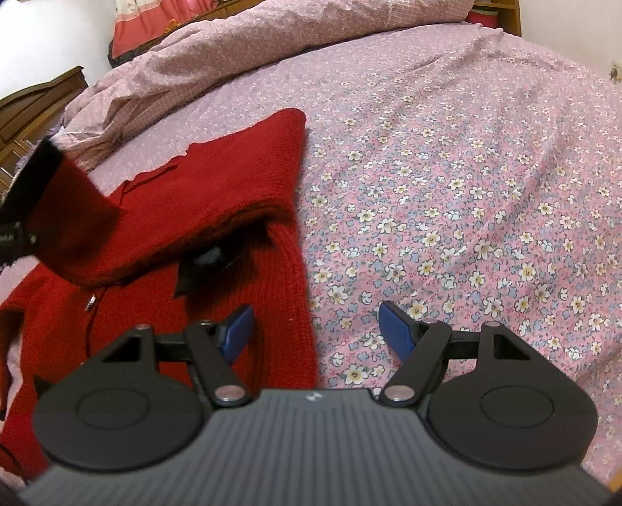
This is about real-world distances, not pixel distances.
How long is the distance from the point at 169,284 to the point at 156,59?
2.162 ft

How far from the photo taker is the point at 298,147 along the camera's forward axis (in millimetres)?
249

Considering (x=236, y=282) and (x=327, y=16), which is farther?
(x=327, y=16)

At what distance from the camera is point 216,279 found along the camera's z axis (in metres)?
0.188

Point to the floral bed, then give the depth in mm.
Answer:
(466,175), 188 mm

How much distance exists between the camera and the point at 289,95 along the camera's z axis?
1.327 feet

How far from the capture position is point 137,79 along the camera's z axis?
0.543m

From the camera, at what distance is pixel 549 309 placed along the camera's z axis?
118mm

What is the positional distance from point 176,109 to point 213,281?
63.7 centimetres

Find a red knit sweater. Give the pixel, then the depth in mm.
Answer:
[241, 164], 240 mm

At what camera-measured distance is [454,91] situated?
26.7 centimetres

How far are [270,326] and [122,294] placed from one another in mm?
161

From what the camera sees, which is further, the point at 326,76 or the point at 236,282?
the point at 326,76

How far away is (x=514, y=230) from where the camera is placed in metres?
0.147

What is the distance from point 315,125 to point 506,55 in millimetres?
335

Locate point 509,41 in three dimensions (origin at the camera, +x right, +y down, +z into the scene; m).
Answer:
(0.360, -0.370, 0.345)

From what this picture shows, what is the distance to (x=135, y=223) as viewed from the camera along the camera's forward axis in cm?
26.0

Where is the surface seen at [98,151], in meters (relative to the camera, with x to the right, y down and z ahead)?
(-0.611, -0.252, 0.619)
